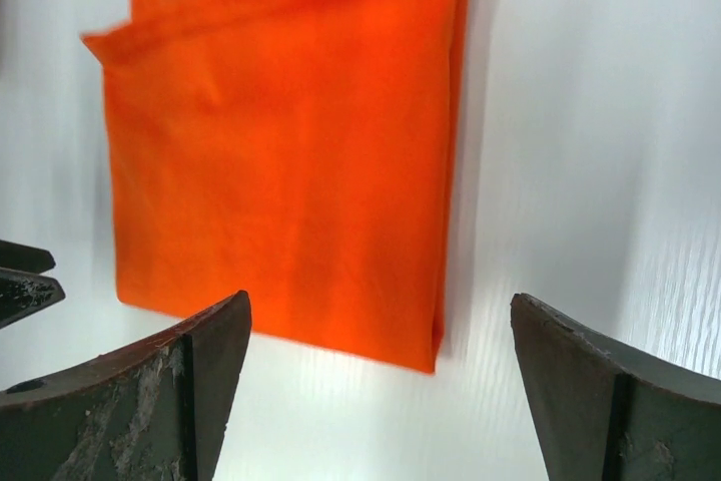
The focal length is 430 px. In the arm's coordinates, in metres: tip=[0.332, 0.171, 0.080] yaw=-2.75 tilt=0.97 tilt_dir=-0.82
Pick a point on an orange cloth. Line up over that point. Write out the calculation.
Orange cloth: pixel (283, 99)
Going straight down, the gripper lands at: (436, 290)
Error right in the image: about -0.078 m
Error up in the image: about 0.095 m
Image right, in the arm's axes = (cos(yaw), sin(yaw)) = (cos(-2.75), sin(-2.75)) = (-0.924, -0.382)
Image up, in the arm's axes = (-sin(yaw), cos(yaw)) = (0.382, -0.924)
Move = error right * image right + error up * image up = -0.078 * (-0.924, -0.382) + 0.095 * (0.382, -0.924) = (0.108, -0.058) m
Goal = tip + move = (0.332, 0.171) + (0.108, -0.058) = (0.440, 0.113) m
Length of the move = sqrt(0.108^2 + (-0.058)^2) = 0.123 m
Lined up to begin with (within 0.02 m)? 0.123 >= 0.02, so no
